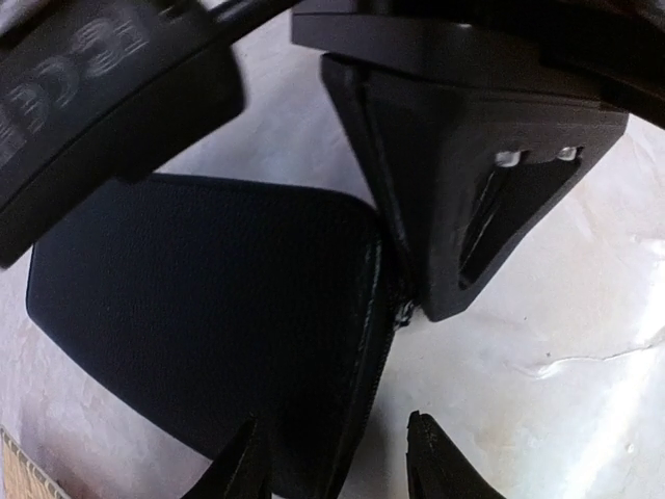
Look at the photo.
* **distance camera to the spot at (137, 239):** 13.7 cm
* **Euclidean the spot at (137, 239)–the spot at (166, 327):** 4.0 cm
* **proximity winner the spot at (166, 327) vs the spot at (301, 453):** the spot at (301, 453)
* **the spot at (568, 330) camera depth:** 10.6 cm
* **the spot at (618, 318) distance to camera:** 10.0 cm
